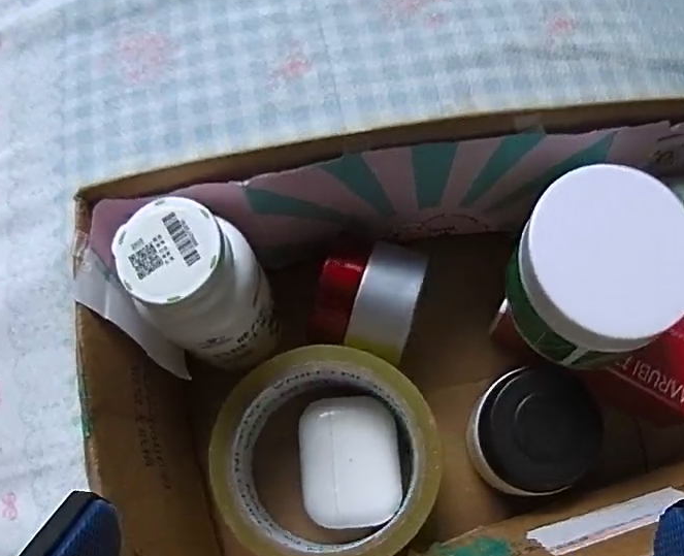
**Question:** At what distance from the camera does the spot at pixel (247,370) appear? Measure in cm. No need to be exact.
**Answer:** 29 cm

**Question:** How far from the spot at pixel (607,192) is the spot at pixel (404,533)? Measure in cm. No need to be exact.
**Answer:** 15 cm

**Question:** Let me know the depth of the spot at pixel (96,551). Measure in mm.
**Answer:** 103 mm

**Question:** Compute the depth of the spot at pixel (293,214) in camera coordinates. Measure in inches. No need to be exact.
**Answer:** 10 in

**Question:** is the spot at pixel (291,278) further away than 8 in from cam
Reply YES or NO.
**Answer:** YES

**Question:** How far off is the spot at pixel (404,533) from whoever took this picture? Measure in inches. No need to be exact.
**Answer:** 9 in

